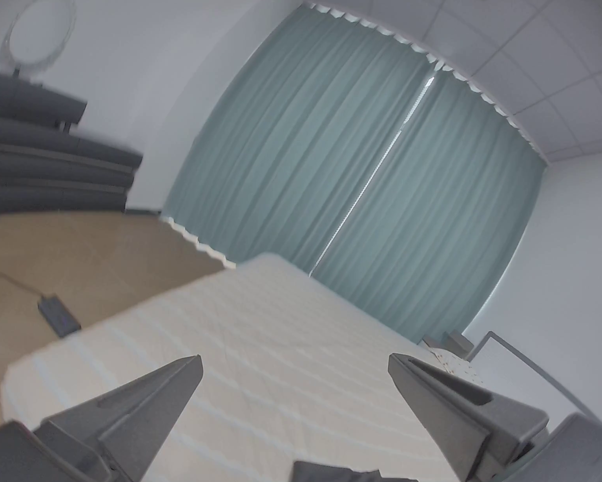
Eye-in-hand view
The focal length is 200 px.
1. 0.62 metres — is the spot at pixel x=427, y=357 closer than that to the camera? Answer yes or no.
No
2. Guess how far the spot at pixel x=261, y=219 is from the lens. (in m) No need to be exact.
Approximately 1.8 metres
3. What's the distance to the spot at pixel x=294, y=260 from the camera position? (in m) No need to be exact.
Approximately 1.8 metres
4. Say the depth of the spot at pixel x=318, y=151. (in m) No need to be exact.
Approximately 1.7 metres
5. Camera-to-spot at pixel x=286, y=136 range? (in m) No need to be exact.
Approximately 1.7 metres
